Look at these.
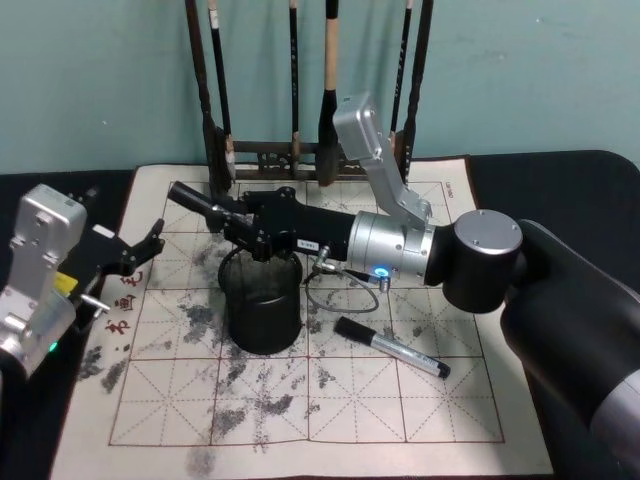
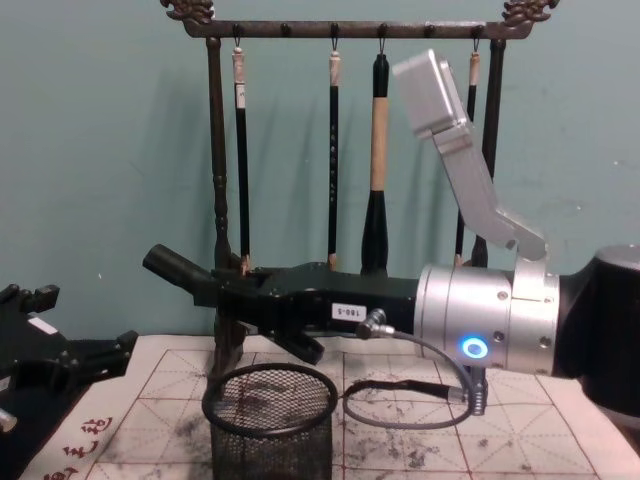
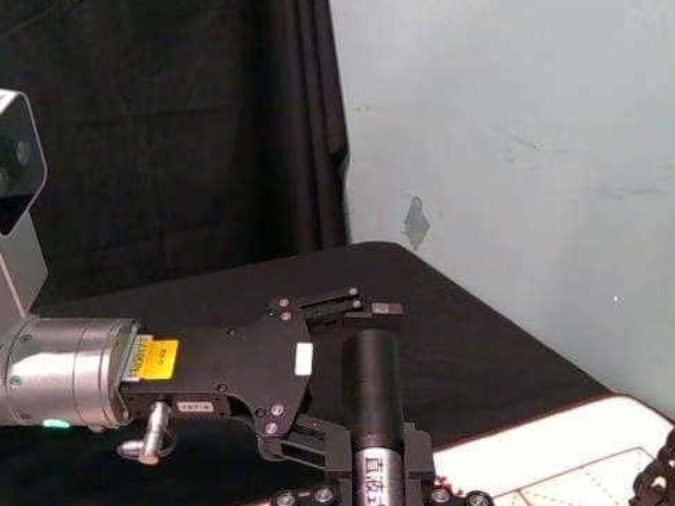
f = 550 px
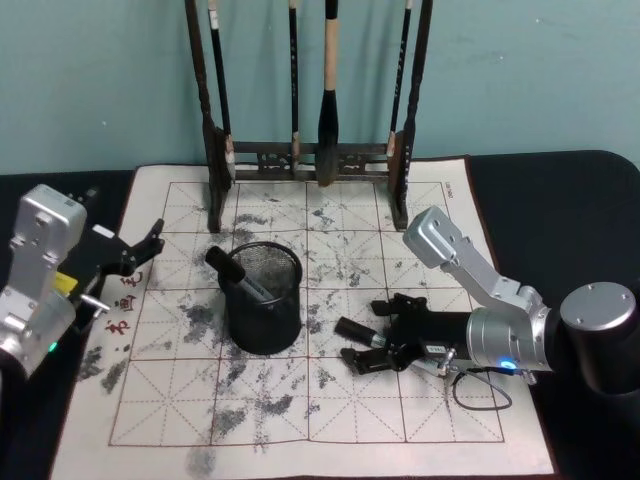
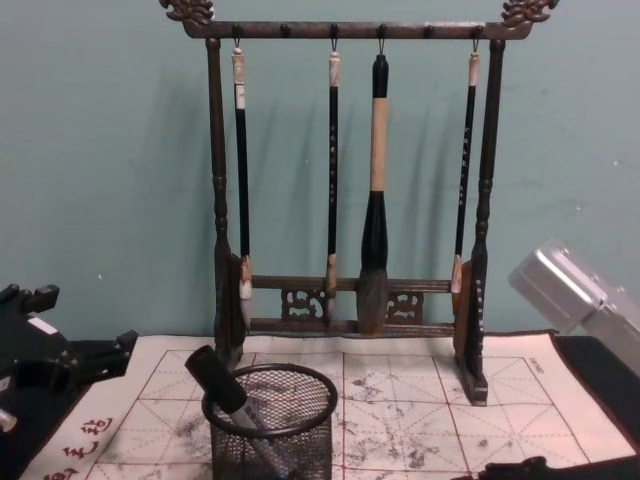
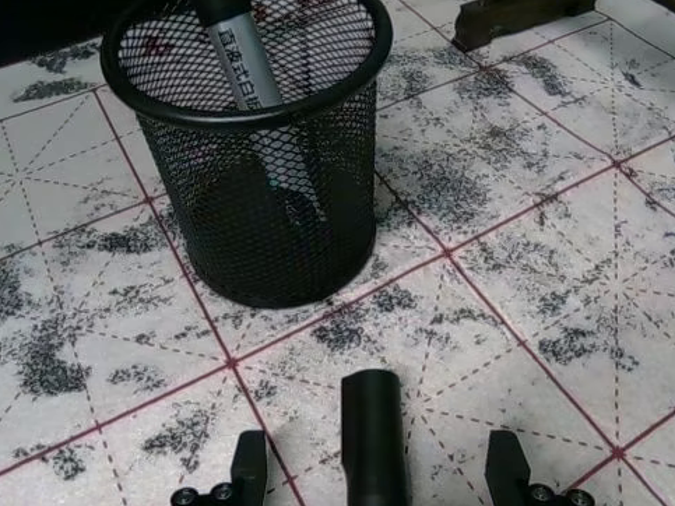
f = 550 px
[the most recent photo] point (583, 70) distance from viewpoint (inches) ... 12.5
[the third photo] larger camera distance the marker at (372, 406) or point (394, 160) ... point (394, 160)
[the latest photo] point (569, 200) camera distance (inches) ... 10.1
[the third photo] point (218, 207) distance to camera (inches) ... 36.0
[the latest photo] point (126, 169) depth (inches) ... 11.1
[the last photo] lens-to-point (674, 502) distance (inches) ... 6.8
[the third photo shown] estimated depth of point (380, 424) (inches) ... 6.4
